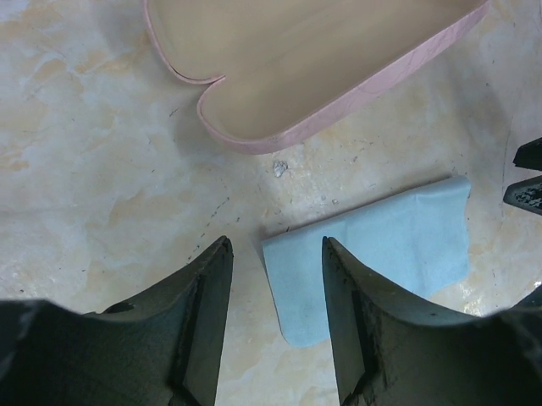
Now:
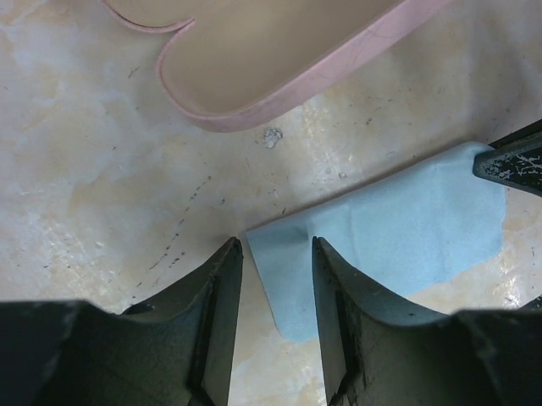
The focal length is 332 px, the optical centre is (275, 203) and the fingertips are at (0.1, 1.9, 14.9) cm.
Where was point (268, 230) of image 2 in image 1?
[277, 241]
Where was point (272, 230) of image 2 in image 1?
[281, 241]
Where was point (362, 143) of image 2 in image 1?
[350, 176]
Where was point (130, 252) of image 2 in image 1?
[157, 260]
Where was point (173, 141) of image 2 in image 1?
[200, 168]
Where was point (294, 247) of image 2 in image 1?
[298, 257]
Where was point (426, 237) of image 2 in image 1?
[407, 256]
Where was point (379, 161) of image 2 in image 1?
[364, 191]
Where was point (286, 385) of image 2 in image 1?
[287, 394]
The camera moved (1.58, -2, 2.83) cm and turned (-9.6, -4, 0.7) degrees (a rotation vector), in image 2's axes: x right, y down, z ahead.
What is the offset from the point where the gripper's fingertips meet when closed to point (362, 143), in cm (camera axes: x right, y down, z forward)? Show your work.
Match in image 1: (350, 176)
Lens distortion: small
Without the rotation = (350, 176) rotated by (9.6, 4, -0.7) degrees = (377, 116)
Parallax in y = 116 − 143 = -27 px
Pixels from centre = 116 − 203 = -87 px
Depth = (focal length × move down − pixels from centre × move ahead) ÷ parallax = (332 × (-2) − (-87) × 2.83) ÷ (-27) = (-664 − (-246.21)) ÷ (-27) = -417.79 ÷ (-27) = 15.5 cm
Right of the camera = (x − centre x) × depth ÷ focal length = (362 − 275) × 15.5 ÷ 332 = 4.1 cm
Down from the camera = (y − centre y) × depth ÷ focal length = (143 − 203) × 15.5 ÷ 332 = -2.8 cm
Offset = (right, down, depth) − fingertips = (4.1, -2.8, 15.5) − (0.1, 1.9, 14.9) = (4.0, -4.7, 0.6) cm
Between the fingers? no
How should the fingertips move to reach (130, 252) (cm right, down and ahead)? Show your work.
Match in image 1: (157, 260)
Lens distortion: small
Without the rotation = (157, 260) rotated by (9.6, 4, -0.7) degrees = (184, 204)
Parallax in x = 184 − 130 = 54 px
Pixels from centre = 184 − 275 = -91 px
Depth = (focal length × move right − pixels from centre × move ahead) ÷ parallax = (332 × 1.58 − (-91) × 2.83) ÷ 54 = (524.56 − (-257.53)) ÷ 54 = 782.09 ÷ 54 = 14.5 cm
Right of the camera = (x − centre x) × depth ÷ focal length = (130 − 275) × 14.5 ÷ 332 = -6.3 cm
Down from the camera = (y − centre y) × depth ÷ focal length = (252 − 203) × 14.5 ÷ 332 = 2.1 cm
Offset = (right, down, depth) − fingertips = (-6.3, 2.1, 14.5) − (0.1, 1.9, 14.9) = (-6.4, 0.2, -0.4) cm
Between the fingers? no
